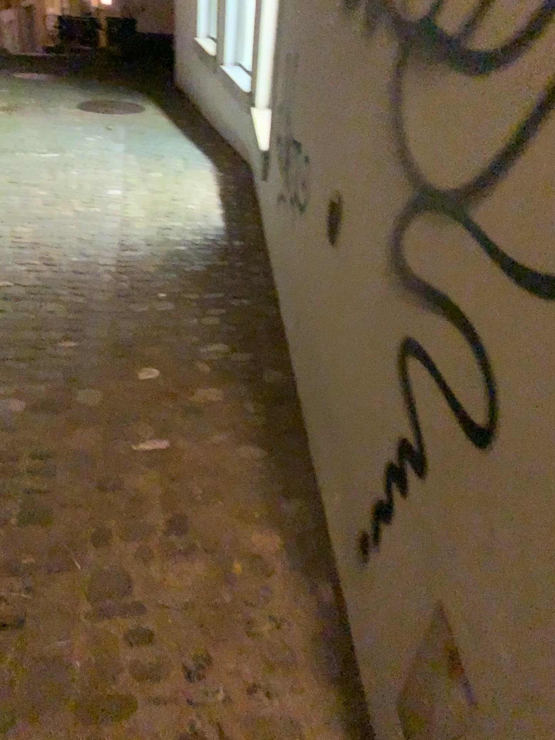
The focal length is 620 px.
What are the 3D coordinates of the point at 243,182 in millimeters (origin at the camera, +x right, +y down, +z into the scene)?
(-237, -1270, 4352)

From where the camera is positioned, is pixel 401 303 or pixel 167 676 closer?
pixel 401 303

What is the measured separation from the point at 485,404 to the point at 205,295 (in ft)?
7.05

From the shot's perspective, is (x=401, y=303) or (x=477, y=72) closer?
(x=477, y=72)

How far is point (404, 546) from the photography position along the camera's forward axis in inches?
39.7

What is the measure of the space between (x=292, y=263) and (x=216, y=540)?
1.38 metres

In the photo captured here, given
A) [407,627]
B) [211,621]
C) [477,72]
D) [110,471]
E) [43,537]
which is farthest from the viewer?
[110,471]

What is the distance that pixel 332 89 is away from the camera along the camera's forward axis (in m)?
1.84

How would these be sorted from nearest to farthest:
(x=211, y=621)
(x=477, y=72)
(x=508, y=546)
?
(x=508, y=546) → (x=477, y=72) → (x=211, y=621)

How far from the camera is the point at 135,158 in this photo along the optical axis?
4.74 m

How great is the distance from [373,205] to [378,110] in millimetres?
192

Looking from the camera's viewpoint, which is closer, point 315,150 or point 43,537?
point 43,537

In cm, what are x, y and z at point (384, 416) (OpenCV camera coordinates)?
(20, 10, 116)

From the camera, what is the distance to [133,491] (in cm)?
167

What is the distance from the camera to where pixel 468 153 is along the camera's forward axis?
2.69 ft

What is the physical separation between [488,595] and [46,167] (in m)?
4.41

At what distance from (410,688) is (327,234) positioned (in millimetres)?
1252

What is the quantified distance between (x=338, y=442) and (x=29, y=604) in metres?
0.82

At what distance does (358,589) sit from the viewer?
1.34m

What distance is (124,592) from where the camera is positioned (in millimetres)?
1385

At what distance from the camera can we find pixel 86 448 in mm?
1816

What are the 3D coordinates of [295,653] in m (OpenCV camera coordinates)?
(0.04, 0.61, 1.28)

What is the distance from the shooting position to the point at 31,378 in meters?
2.10
